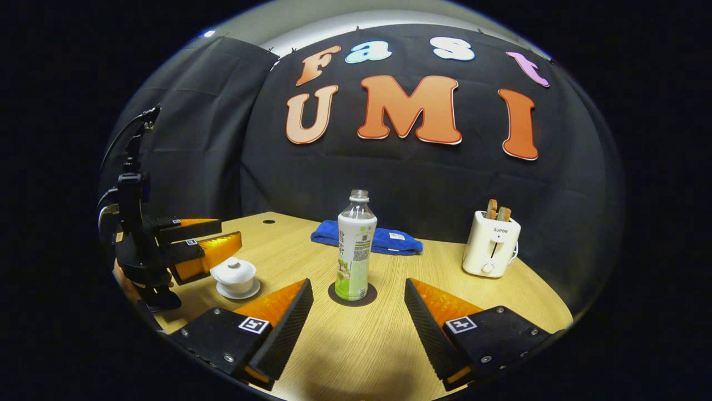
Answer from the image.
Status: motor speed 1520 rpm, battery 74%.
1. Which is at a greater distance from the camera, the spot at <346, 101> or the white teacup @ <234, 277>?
The spot at <346, 101>
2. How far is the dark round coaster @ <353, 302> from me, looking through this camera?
0.204 m
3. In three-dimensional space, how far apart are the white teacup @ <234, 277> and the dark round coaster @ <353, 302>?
0.160 m
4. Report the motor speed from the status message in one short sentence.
The motor speed is 1520 rpm.
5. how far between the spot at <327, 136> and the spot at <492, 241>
0.532 m
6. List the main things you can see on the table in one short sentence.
A plastic bottle on a dark round mat, a blue cloth, a white lidded cup and a white toaster are on the table.
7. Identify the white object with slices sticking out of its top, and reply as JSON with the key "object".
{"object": "toaster"}
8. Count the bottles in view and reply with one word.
One
